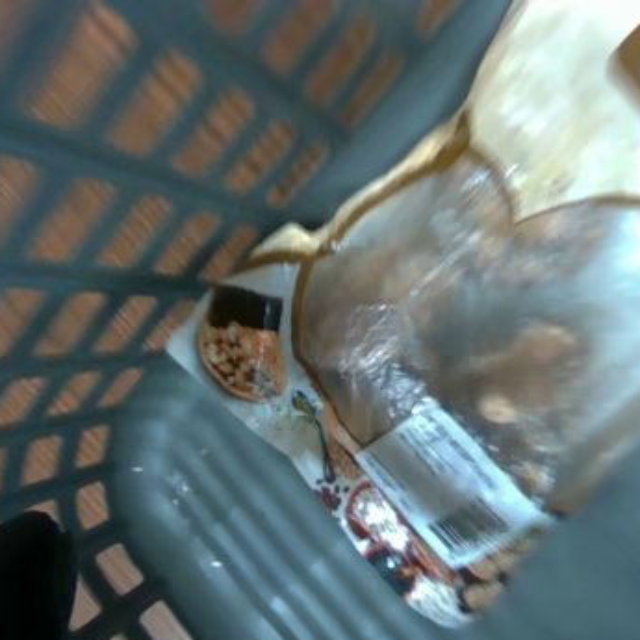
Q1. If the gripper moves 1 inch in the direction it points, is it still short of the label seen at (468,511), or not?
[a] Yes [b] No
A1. [a]

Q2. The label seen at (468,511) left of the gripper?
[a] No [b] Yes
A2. [a]

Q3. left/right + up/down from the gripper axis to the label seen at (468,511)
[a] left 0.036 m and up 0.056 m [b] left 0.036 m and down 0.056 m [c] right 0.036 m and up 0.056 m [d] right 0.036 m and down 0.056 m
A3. [d]

